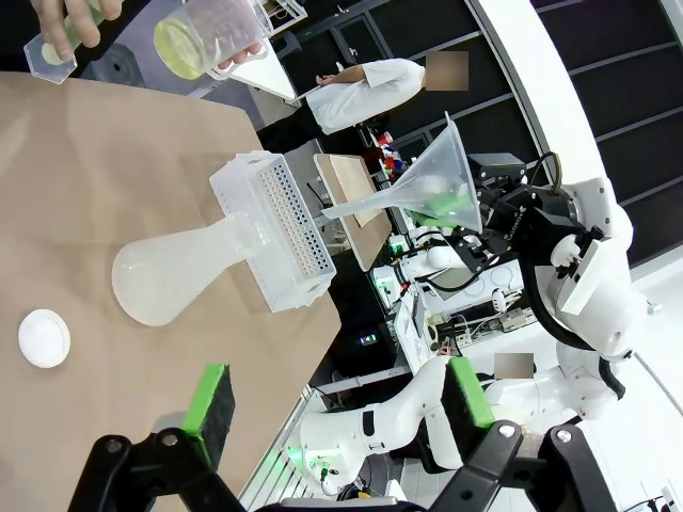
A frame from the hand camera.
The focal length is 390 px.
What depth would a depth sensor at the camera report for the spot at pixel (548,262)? The camera is 36.0 cm from the spot at pixel (548,262).
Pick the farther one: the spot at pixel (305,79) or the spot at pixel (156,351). That would be the spot at pixel (305,79).
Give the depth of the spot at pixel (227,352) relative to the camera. The camera is 52.9 cm from the spot at pixel (227,352).
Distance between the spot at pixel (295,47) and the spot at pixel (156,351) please The distance is about 492.3 cm.
